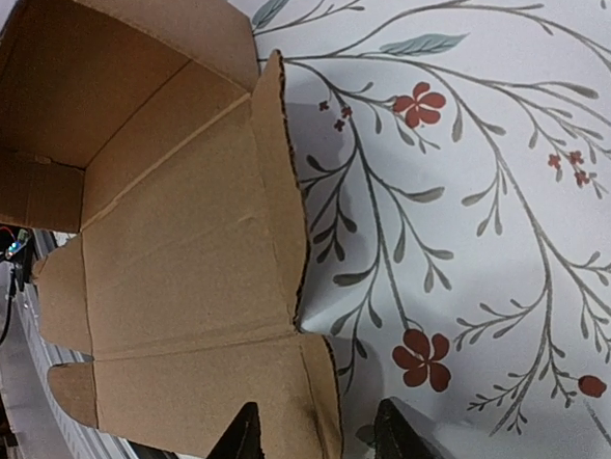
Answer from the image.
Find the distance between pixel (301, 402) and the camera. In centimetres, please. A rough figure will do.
11 centimetres
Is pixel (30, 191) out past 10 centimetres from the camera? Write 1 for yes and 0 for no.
1
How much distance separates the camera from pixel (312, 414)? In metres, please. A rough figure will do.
0.11 metres
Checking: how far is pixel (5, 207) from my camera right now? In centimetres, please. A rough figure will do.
17 centimetres
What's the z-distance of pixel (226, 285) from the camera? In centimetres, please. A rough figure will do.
13 centimetres
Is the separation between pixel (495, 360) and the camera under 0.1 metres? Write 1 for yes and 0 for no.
1
